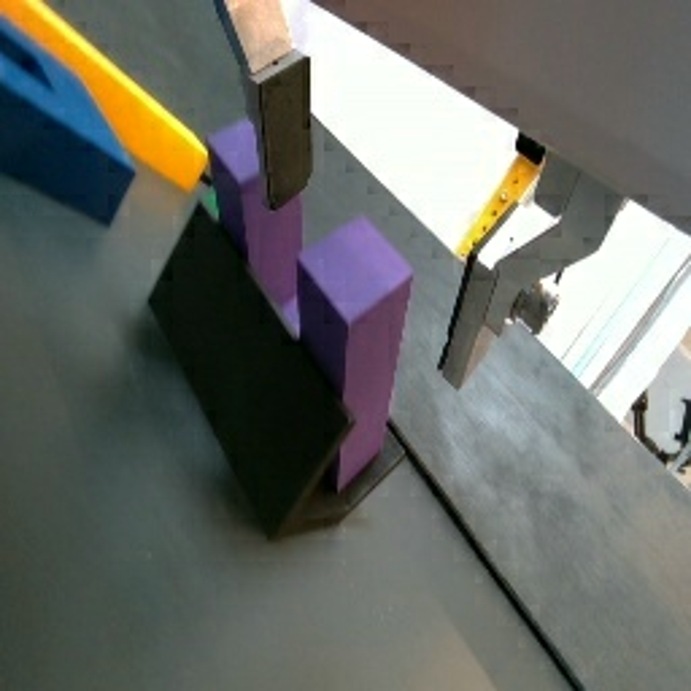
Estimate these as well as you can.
[request] The surface at (209,535) and the surface at (128,292): how much farther off is the second one? Measure in cm. Format: JSON
[reply] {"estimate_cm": 6.9}
[request] From the camera, how far is the surface at (157,381)? Measure in cm. Format: JSON
[reply] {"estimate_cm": 17.9}
[request] Estimate how far the surface at (36,549) lies from the surface at (49,600) in the physical scene. Measure in cm. Format: JSON
[reply] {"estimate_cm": 1.1}
